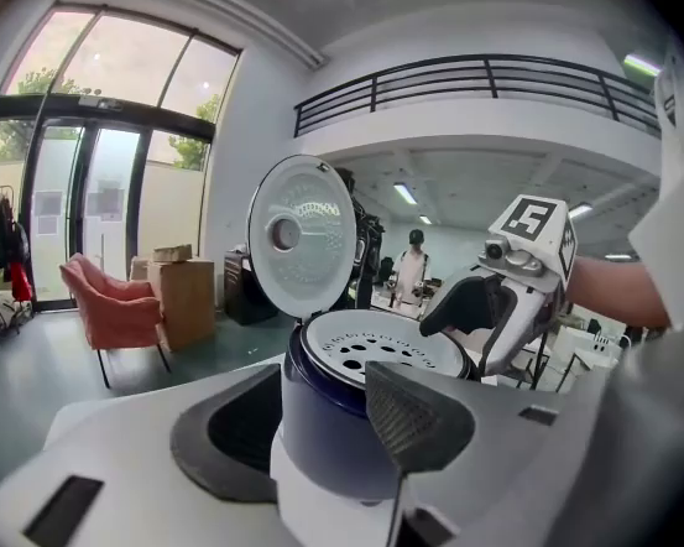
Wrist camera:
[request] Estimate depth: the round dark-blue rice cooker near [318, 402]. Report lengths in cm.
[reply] Maybe 15.3 centimeters.
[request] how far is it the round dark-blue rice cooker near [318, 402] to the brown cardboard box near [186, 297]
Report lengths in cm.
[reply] It comes to 173.8 centimeters.
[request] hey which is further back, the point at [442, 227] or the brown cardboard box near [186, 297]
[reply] The point at [442, 227], I'd say.
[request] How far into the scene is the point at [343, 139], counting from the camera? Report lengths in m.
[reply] Roughly 2.175 meters.
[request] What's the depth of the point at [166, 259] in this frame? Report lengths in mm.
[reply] Around 1133 millimeters.
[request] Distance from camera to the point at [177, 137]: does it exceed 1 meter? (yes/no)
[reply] Yes.
